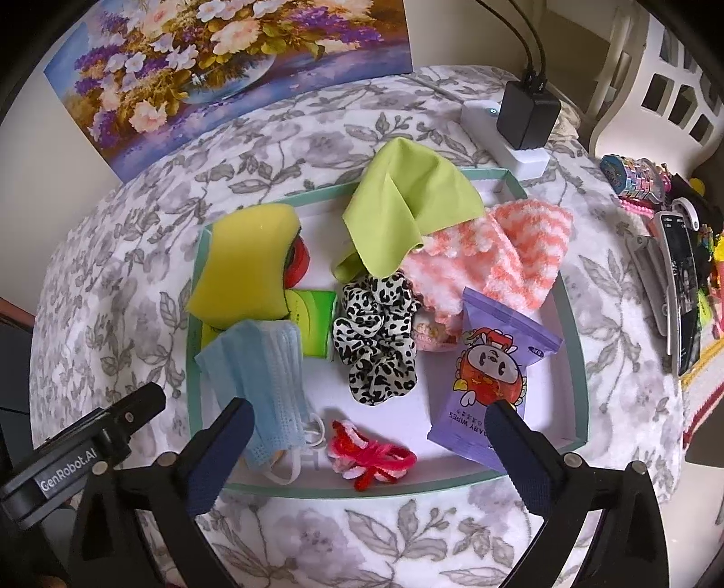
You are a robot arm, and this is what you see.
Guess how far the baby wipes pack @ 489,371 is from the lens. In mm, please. Around 138mm
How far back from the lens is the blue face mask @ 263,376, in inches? Around 6.2in
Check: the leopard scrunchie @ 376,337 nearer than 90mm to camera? No
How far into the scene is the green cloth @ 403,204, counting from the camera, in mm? Around 178mm
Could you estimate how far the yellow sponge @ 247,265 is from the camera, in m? Around 0.177m
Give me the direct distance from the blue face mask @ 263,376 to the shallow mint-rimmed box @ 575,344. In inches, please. Around 8.4in
